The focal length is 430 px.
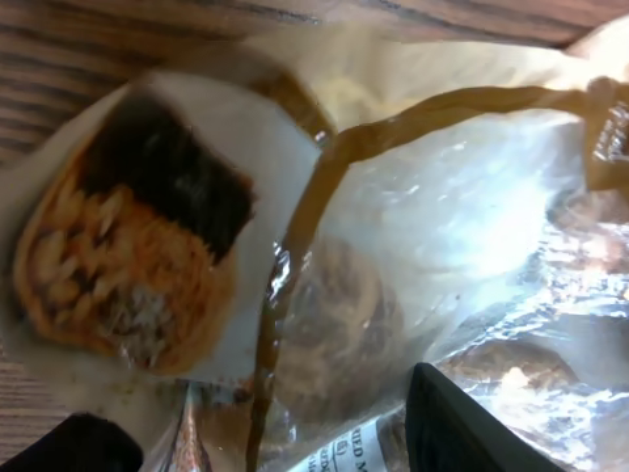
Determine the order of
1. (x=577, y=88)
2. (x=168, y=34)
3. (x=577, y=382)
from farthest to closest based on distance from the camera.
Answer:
1. (x=577, y=382)
2. (x=577, y=88)
3. (x=168, y=34)

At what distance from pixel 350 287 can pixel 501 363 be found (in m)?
0.054

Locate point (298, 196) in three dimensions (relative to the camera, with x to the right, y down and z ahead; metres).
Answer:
(-0.004, -0.008, 0.088)

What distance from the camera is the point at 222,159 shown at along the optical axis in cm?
8.1

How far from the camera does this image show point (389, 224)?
0.098m

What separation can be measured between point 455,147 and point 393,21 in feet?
0.098

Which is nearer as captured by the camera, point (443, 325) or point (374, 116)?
point (374, 116)

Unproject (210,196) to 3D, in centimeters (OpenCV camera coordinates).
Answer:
(-2.0, -0.8, 8.1)

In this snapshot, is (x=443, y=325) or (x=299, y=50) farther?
(x=443, y=325)

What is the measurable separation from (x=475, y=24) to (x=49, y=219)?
0.090 metres

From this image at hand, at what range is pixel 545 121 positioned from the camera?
3.84 inches

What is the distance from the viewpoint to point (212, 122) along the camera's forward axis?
7.9cm

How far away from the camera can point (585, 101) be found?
0.320 ft

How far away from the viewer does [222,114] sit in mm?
79

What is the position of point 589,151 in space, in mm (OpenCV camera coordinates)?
(63, -19, 103)

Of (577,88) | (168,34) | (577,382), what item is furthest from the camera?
(577,382)

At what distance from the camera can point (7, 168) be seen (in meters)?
0.076

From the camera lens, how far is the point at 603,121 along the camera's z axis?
100 millimetres

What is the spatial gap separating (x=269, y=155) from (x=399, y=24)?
0.035 metres

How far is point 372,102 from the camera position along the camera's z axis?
8.8 centimetres

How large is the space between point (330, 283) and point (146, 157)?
0.048 metres

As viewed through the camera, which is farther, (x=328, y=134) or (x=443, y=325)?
(x=443, y=325)

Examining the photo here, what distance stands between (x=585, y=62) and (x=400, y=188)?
45 millimetres
